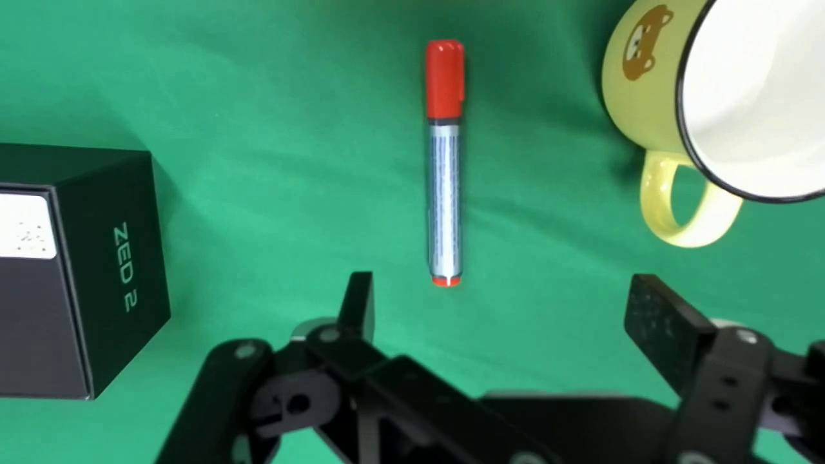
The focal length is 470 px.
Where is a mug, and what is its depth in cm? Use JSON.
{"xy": [714, 66], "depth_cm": 23.7}
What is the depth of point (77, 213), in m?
0.196
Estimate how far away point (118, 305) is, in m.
0.229
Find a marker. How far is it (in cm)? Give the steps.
Location: (445, 50)
Edges: (444, 40), (448, 287)
Size in pixels = sqrt((448 - 444)^2 + (287 - 40)^2) = 247 px
True size: about 12.9 cm
Distance = focal length * true size / size in pixels = 470 * 12.9 / 247 = 24.5 cm
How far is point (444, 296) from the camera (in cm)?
28.6
